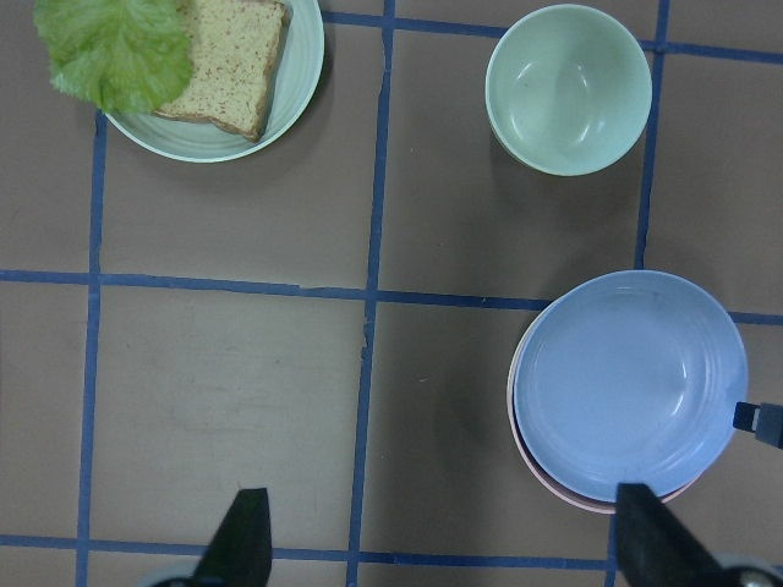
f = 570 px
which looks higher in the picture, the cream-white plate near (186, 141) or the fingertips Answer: the cream-white plate near (186, 141)
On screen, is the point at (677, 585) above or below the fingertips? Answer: below
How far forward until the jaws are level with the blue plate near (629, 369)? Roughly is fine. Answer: 0.35 m
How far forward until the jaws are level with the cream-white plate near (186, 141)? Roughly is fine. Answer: 0.34 m
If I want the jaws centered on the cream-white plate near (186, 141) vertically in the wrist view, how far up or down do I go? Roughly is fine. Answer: up by 0.15 m
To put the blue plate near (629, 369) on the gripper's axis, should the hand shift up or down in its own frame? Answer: down
